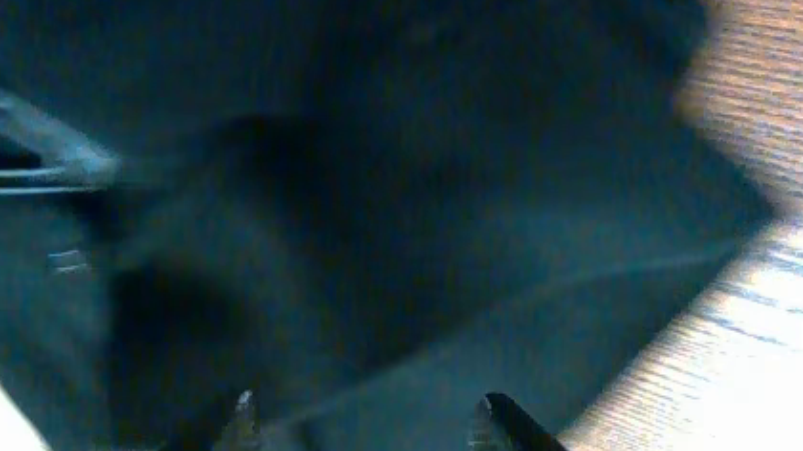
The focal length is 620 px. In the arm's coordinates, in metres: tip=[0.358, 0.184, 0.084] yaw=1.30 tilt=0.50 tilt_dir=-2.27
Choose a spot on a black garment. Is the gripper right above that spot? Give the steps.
Black garment: at (419, 214)
Spot straight below the gripper: (505, 255)
Gap right in the picture ≈ -0.025 m
Gap up in the picture ≈ 0.009 m
Picture right, in the arm's axes = (cos(yaw), sin(yaw)) = (cos(1.30), sin(1.30)) = (0.267, 0.964)
Picture up, in the arm's axes = (-sin(yaw), cos(yaw)) = (-0.964, 0.267)
Move = gap right × picture right + gap up × picture up = -0.025 × (0.267, 0.964) + 0.009 × (-0.964, 0.267) = (-0.015, -0.022) m
Goal = tip + move = (0.358, 0.184) + (-0.015, -0.022) = (0.343, 0.162) m
Length of the move = √((-0.015)² + (-0.022)²) = 0.027 m
Lined up (within 0.02 m)? 0.027 ≥ 0.02, so no
